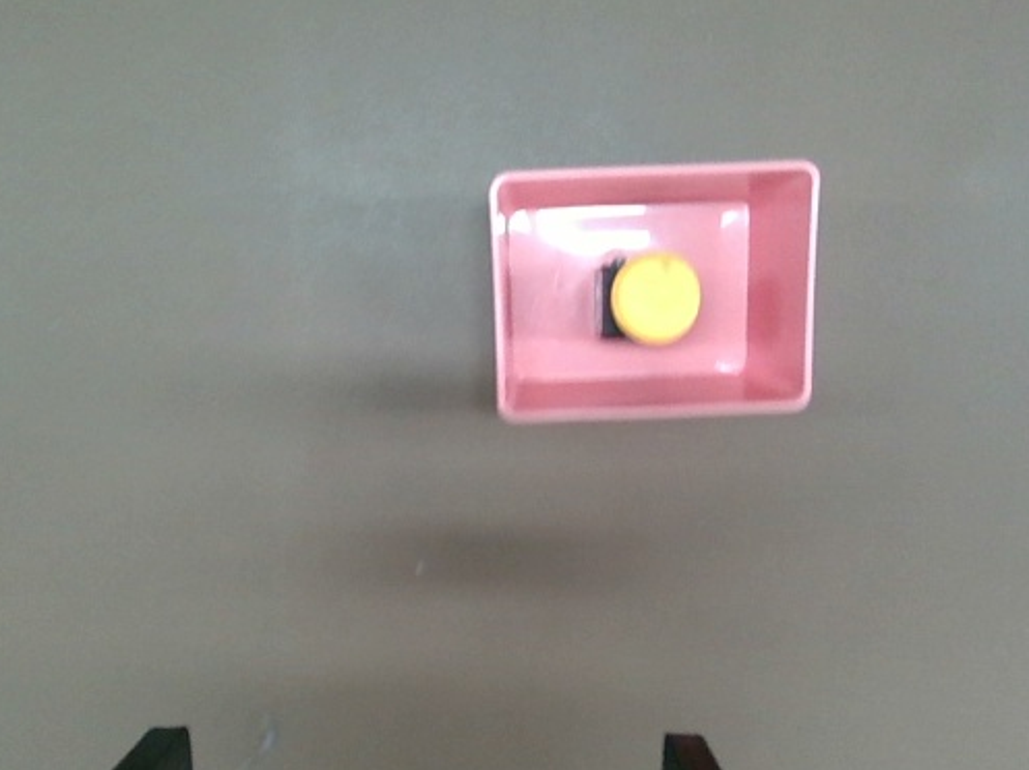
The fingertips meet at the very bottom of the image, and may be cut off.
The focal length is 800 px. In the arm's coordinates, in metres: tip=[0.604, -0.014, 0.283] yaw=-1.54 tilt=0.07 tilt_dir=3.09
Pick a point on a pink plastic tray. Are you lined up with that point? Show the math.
Pink plastic tray: at (742, 220)
Spot straight below the gripper: (466, 474)
Gap right in the picture ≈ 0.147 m
Gap up in the picture ≈ 0.136 m
Picture right, in the arm's axes = (cos(yaw), sin(yaw)) = (cos(-1.54), sin(-1.54)) = (0.031, -1.000)
Picture up, in the arm's axes = (-sin(yaw), cos(yaw)) = (1.000, 0.031)
Move = gap right × picture right + gap up × picture up = 0.147 × (0.031, -1.000) + 0.136 × (1.000, 0.031) = (0.141, -0.143) m
New position = tip + move = (0.604, -0.014) + (0.141, -0.143) = (0.745, -0.157) m
Distance to move = √(0.141² + (-0.143)²) = 0.201 m
Lined up (within 0.02 m)? 0.201 ≥ 0.02, so no
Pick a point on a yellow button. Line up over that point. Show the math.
Yellow button: at (655, 288)
Spot straight below the gripper: (466, 474)
Gap right in the picture ≈ 0.086 m
Gap up in the picture ≈ 0.098 m
Picture right, in the arm's axes = (cos(yaw), sin(yaw)) = (cos(-1.54), sin(-1.54)) = (0.031, -1.000)
Picture up, in the arm's axes = (-sin(yaw), cos(yaw)) = (1.000, 0.031)
Move = gap right × picture right + gap up × picture up = 0.086 × (0.031, -1.000) + 0.098 × (1.000, 0.031) = (0.101, -0.083) m
New position = tip + move = (0.604, -0.014) + (0.101, -0.083) = (0.705, -0.097) m
Distance to move = √(0.101² + (-0.083)²) = 0.131 m
Lined up to begin with (within 0.02 m)? 0.131 ≥ 0.02, so no
